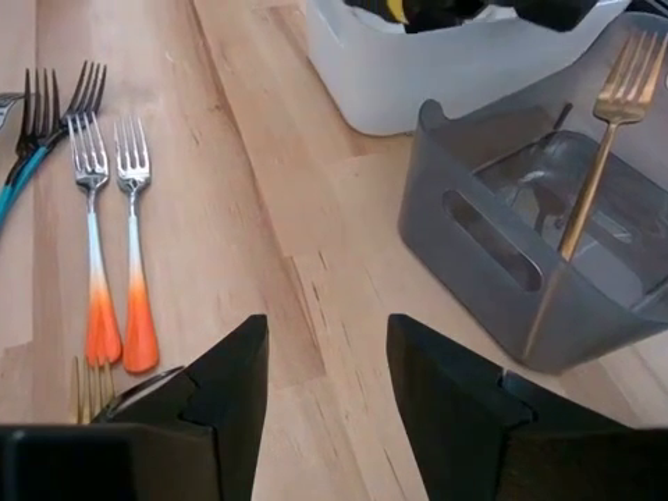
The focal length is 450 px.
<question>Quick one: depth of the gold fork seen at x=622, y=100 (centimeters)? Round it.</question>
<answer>27 centimeters</answer>
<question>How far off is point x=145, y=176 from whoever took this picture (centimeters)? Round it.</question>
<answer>28 centimeters</answer>
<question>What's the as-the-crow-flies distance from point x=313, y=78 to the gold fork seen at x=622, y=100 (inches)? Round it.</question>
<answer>8 inches</answer>
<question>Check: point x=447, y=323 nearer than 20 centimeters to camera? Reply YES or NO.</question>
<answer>NO</answer>
